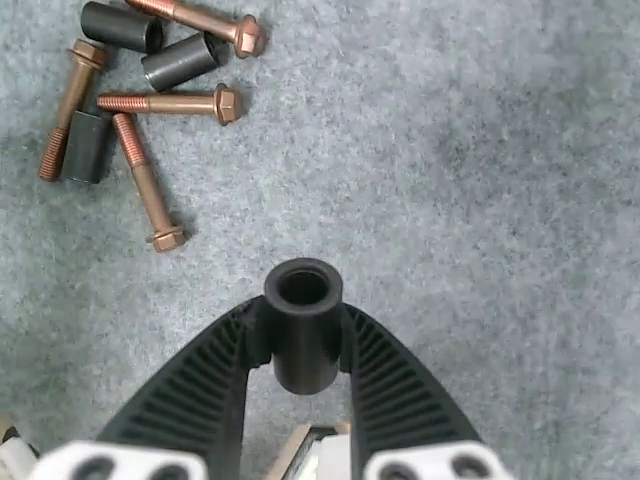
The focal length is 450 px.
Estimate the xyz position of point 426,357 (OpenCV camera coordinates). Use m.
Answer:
(0.052, 0.063, 0.243)

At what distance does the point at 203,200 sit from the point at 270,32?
93 mm

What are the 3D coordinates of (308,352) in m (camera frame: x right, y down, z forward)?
(-0.006, 0.029, 0.117)

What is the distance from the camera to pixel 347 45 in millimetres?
228

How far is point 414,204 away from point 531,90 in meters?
0.080

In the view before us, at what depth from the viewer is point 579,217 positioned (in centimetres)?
23.0

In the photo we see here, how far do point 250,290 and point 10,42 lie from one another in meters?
0.184

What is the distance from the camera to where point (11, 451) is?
24.7 cm

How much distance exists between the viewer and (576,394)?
9.42 inches

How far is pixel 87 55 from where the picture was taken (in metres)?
0.223

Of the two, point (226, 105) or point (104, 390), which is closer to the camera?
point (226, 105)

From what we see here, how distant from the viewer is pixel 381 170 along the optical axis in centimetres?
23.4

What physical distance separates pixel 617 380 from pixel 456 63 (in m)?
0.185

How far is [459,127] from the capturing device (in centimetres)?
22.9

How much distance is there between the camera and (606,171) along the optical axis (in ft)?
0.745

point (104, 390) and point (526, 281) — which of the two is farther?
point (104, 390)
